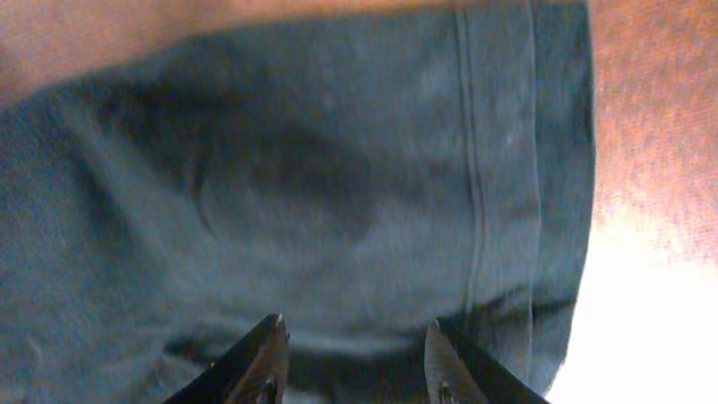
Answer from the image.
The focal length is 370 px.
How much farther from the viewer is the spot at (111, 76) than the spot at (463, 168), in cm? ~2.5 cm
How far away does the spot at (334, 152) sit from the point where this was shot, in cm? ~15.9 cm
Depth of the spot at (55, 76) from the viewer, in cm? ~18.2 cm
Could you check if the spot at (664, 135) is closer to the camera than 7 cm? no
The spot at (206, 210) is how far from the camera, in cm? ~17.0 cm
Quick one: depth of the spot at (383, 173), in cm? ~15.5 cm
